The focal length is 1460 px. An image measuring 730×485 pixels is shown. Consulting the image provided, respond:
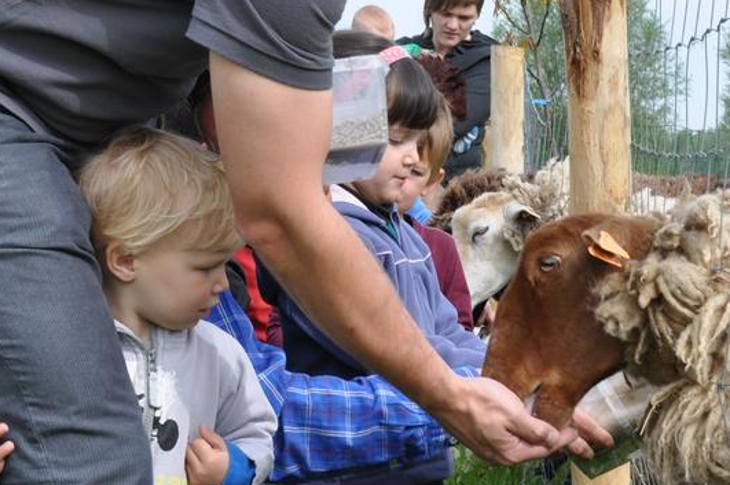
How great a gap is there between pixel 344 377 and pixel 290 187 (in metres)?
1.27

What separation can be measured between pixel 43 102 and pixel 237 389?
675 millimetres

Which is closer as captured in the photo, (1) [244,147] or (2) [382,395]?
(1) [244,147]

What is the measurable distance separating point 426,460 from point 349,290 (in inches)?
40.2

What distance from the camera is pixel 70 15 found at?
216 cm

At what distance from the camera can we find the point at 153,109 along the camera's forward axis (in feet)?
7.77

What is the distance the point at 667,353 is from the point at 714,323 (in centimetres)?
19

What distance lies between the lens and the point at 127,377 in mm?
2201

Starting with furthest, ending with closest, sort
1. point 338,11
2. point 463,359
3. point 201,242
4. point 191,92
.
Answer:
1. point 463,359
2. point 191,92
3. point 201,242
4. point 338,11

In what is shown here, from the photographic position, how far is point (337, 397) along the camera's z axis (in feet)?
9.89

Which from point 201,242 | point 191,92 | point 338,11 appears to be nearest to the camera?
point 338,11

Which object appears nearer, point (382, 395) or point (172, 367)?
point (172, 367)

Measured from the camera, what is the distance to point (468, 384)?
2.40 meters

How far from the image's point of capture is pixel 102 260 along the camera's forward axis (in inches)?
94.9

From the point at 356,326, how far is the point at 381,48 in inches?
38.2

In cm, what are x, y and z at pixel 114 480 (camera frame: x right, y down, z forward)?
(-36, 35, 213)

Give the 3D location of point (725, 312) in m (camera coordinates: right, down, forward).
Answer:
(0.81, 0.16, 3.22)

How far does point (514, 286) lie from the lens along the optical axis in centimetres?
350

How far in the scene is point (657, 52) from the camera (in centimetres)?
439

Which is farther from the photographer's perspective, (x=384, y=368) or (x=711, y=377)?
(x=711, y=377)

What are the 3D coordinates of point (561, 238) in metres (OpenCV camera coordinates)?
(0.47, -0.01, 3.48)

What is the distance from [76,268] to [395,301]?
0.48 m

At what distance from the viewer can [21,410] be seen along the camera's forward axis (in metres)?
2.10
